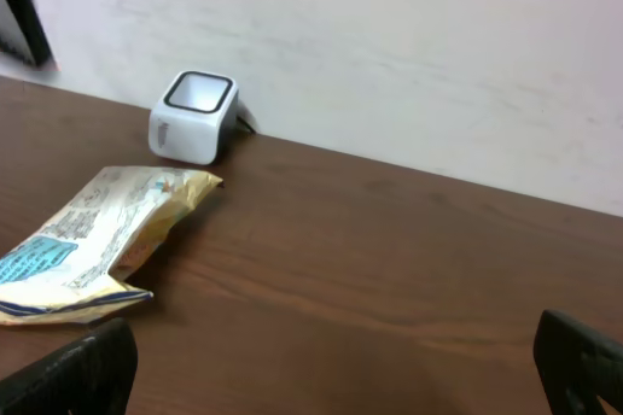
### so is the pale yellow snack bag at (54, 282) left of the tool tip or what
Yes

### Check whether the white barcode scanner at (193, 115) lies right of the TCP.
No

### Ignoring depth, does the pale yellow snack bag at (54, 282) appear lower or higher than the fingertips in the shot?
Higher

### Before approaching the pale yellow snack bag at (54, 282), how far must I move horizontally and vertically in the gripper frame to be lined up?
Left by 17.5 centimetres and down by 7.4 centimetres

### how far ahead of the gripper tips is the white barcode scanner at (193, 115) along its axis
41.3 centimetres

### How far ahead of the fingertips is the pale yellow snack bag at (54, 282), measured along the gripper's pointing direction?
13.3 centimetres

